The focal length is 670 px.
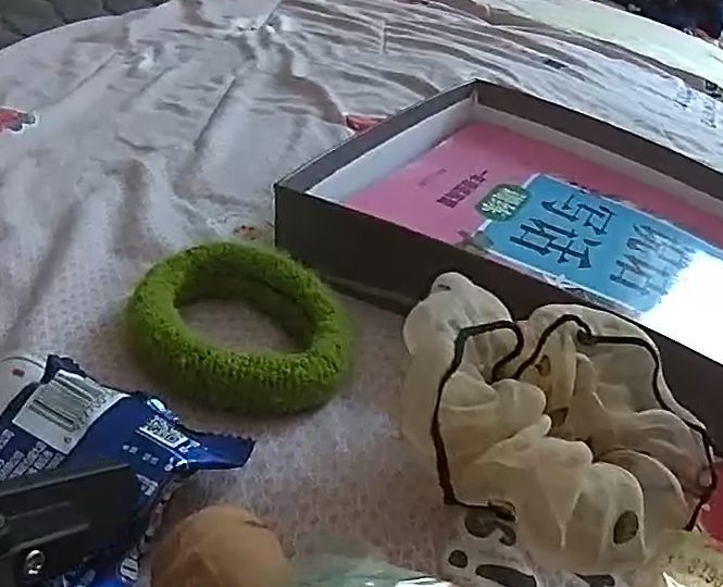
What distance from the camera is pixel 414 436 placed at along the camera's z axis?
14.8 centimetres

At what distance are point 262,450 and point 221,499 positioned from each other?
2.2 centimetres

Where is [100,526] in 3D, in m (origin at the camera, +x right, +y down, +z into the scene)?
(-0.053, 0.043, 0.119)

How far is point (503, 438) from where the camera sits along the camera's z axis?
15.8 cm

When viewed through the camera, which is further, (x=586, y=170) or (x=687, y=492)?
(x=586, y=170)

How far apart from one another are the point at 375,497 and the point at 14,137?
12.68 inches

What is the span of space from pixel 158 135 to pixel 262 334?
0.202 meters

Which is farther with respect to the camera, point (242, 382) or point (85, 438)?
point (242, 382)

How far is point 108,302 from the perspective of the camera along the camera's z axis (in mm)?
236

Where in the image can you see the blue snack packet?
(101,445)

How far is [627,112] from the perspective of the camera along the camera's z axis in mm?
517

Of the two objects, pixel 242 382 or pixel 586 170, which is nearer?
pixel 242 382

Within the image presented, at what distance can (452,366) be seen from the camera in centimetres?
14.7

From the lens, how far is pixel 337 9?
0.678 metres

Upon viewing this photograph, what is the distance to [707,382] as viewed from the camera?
8.26 inches

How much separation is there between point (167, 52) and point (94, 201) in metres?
0.273

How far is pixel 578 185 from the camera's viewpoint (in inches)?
15.15

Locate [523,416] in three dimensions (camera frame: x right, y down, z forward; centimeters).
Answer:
(4.1, 3.0, 16.2)
